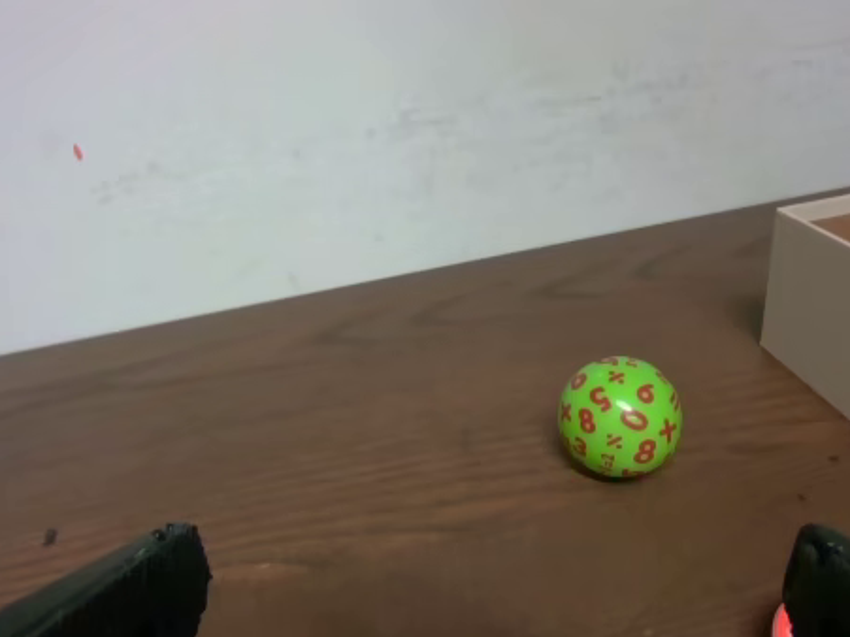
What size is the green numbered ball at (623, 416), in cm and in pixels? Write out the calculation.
Physical size: about 6.3 cm
Endpoints: (558, 416), (681, 416)
Apparent size = 681 - 558 = 123 px
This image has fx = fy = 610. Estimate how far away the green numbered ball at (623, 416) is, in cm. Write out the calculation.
Depth = focal length * physical size / apparent size = 610 * 6.3 / 123 = 31.2 cm
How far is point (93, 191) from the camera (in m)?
0.524
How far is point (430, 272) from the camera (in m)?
0.621
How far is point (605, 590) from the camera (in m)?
0.284
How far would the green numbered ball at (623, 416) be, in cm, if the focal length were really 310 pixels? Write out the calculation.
Depth = focal length * physical size / apparent size = 310 * 6.3 / 123 = 15.9 cm
